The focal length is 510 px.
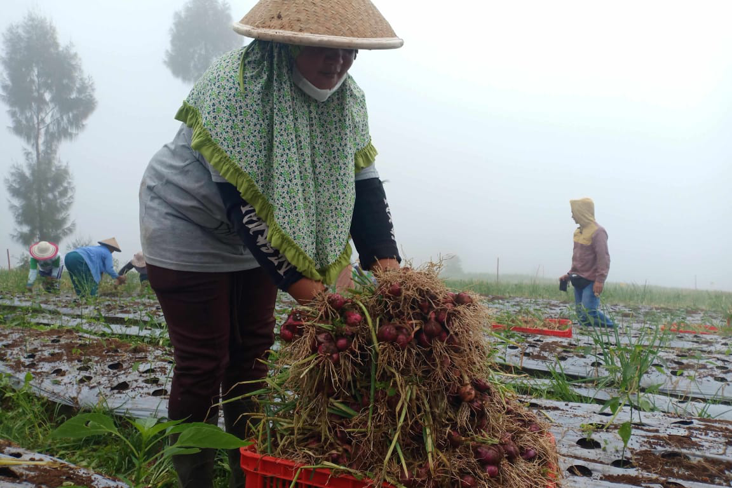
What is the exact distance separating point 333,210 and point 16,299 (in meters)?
5.04

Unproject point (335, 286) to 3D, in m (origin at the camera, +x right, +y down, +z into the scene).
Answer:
(-0.08, 0.11, 1.37)

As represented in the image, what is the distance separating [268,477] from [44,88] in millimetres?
24740

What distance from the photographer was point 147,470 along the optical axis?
1516mm

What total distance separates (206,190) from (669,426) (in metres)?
1.75

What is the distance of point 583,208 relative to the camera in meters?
5.51

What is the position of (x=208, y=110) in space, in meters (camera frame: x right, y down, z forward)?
(-0.38, -0.32, 1.24)

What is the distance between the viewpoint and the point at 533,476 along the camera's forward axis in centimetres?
111

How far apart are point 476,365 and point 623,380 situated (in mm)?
1284

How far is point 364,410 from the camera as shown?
1070 mm

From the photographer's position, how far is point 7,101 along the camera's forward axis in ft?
64.7

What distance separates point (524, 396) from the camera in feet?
6.85

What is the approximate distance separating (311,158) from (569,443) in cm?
124

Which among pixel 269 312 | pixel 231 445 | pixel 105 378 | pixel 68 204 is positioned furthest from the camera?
pixel 68 204

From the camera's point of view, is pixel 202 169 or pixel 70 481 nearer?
pixel 70 481

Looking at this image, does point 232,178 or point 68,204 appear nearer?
point 232,178

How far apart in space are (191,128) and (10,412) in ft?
5.41

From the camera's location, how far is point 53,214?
770 inches

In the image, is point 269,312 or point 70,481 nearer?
point 70,481

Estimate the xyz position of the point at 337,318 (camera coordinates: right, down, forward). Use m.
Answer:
(-0.06, 0.16, 1.10)

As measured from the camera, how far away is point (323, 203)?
4.57 ft

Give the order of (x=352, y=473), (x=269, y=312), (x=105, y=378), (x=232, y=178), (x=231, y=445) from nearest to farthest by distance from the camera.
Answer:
(x=231, y=445) → (x=352, y=473) → (x=232, y=178) → (x=269, y=312) → (x=105, y=378)

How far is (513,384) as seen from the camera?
7.57 ft
